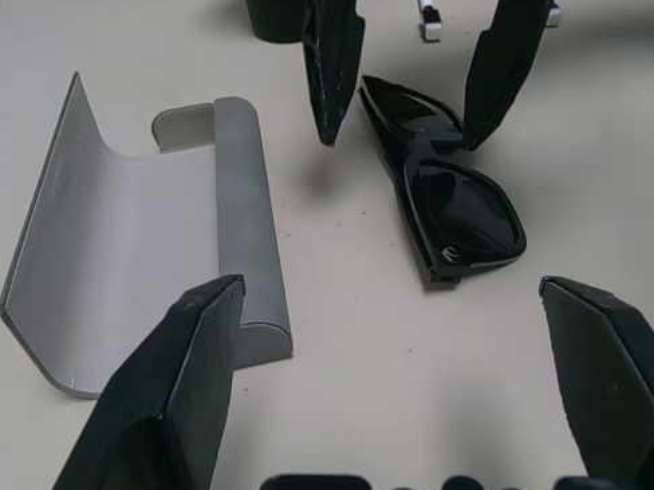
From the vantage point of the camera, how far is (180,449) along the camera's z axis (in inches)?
3.18

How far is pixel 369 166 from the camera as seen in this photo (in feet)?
0.89

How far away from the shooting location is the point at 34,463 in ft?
0.59

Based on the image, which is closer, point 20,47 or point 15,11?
point 20,47

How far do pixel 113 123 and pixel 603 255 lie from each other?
28.4 cm

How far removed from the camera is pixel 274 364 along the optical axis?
19.5cm

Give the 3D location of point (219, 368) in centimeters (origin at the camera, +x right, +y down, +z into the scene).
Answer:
(-2.1, 2.5, 10.5)

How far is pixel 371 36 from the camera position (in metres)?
0.38

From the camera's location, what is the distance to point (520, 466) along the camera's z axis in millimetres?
157

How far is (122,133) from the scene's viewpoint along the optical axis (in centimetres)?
32.3

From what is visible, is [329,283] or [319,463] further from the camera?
[329,283]

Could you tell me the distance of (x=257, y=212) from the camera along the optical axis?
22.0 cm

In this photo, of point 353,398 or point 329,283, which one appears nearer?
point 353,398

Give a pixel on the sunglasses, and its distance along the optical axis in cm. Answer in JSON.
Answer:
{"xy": [442, 201], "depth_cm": 22.7}

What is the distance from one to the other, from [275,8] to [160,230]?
195 mm

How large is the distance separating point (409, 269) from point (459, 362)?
0.05 meters

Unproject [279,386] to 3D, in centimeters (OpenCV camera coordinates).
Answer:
(-1.7, 5.1, 18.8)

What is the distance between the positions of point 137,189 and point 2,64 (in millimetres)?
222
